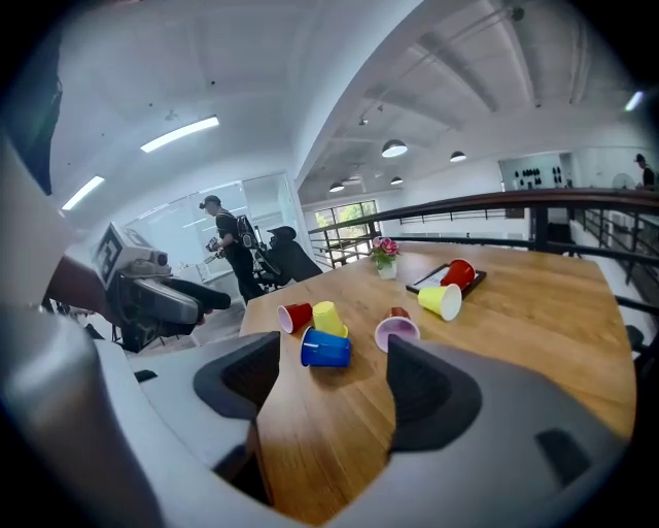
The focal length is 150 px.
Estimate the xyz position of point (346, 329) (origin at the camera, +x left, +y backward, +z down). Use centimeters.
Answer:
(-3.4, -32.8, 15.5)

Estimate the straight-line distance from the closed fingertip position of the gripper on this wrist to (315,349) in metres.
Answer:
0.154

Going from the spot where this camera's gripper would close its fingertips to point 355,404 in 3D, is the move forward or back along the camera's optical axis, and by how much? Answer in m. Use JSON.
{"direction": "forward", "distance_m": 0.061}

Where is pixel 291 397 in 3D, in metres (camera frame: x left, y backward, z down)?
(0.063, -0.196, 0.219)

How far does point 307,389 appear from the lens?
0.683ft

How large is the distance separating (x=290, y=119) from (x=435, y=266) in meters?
3.334

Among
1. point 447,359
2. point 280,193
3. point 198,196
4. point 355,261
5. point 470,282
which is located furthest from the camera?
point 280,193

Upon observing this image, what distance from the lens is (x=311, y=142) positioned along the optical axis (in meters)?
1.848

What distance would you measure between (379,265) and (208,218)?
331.6cm

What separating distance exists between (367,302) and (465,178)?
6036mm

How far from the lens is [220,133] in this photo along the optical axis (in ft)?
6.961

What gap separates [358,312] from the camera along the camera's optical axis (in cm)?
38.8

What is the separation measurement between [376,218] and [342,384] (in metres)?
1.307

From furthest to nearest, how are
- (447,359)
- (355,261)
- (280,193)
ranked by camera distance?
(280,193) → (355,261) → (447,359)

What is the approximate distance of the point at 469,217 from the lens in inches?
164.00

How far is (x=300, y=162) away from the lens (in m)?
2.494

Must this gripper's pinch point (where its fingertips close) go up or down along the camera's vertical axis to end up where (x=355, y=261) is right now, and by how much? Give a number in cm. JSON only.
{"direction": "up", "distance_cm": 4.5}

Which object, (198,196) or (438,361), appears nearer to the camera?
(438,361)

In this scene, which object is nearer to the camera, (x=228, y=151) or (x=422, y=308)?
(x=422, y=308)

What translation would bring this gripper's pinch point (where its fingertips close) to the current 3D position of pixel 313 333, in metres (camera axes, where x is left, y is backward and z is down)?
(0.023, -0.142, 0.072)

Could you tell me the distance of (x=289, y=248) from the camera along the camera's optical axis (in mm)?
1410

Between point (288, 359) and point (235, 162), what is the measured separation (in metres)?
3.491

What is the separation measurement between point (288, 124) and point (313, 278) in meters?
3.264

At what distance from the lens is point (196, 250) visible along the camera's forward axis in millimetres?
2464

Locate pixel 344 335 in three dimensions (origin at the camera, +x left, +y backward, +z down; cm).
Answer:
(-2.8, -31.3, 16.2)

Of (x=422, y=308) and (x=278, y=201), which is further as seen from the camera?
(x=278, y=201)

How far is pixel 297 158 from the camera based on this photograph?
2597 millimetres
